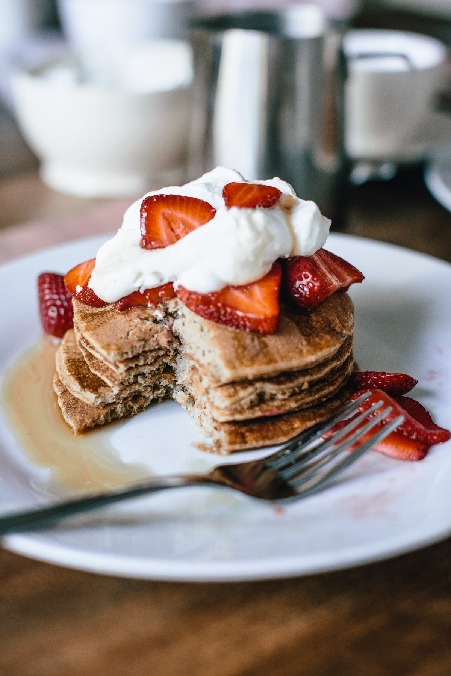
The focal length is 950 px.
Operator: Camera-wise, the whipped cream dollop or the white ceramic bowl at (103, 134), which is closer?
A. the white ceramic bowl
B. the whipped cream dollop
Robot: B.
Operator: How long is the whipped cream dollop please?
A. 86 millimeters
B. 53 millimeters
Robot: A.
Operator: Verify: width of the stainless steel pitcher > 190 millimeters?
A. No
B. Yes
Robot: A.
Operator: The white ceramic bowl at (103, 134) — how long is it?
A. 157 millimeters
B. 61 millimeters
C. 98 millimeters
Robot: C.
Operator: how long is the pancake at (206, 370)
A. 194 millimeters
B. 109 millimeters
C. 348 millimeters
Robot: B.
